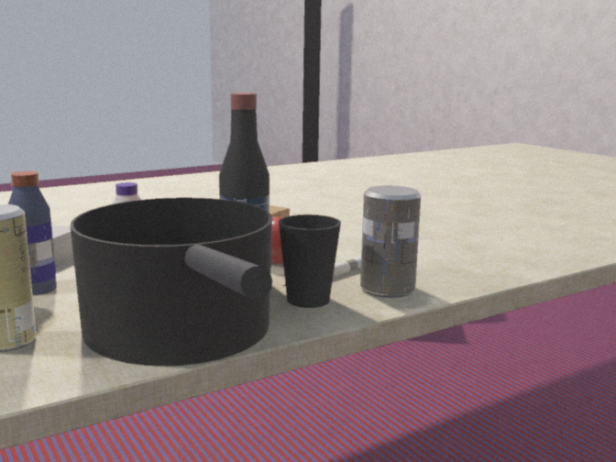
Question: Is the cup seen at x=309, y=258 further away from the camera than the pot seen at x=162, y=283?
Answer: yes

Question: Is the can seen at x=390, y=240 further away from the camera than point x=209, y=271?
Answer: yes

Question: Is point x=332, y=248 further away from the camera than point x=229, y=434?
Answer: no

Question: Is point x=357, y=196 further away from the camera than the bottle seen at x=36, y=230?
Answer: yes

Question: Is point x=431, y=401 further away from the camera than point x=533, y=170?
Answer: yes

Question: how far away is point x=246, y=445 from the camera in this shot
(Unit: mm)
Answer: roughly 1668 millimetres

